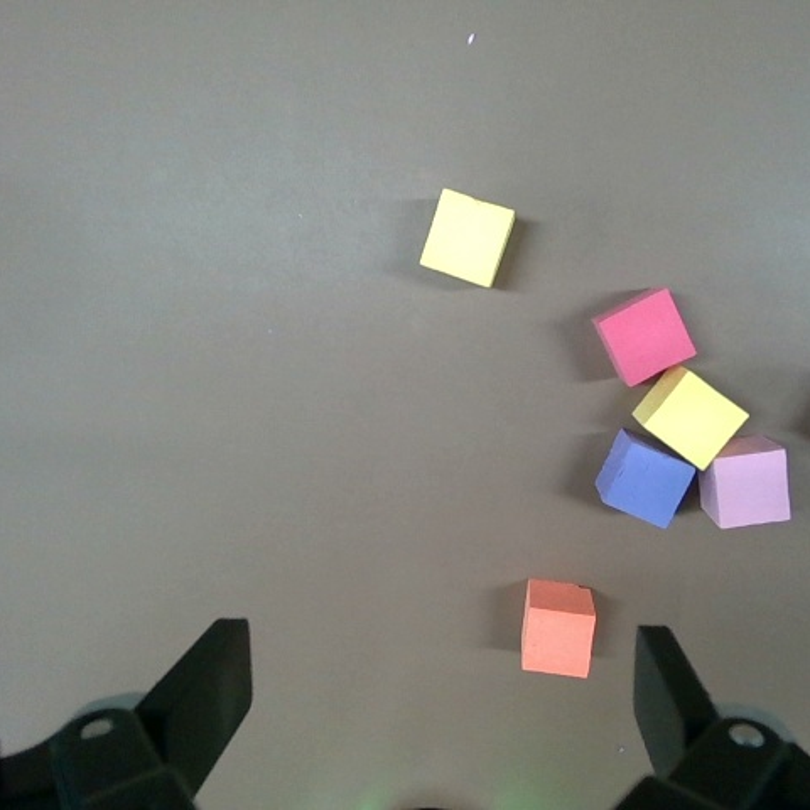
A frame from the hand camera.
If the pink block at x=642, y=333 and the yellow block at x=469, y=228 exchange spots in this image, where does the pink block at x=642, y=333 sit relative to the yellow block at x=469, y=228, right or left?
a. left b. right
a.
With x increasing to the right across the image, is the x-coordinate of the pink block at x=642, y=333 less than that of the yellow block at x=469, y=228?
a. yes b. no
b.
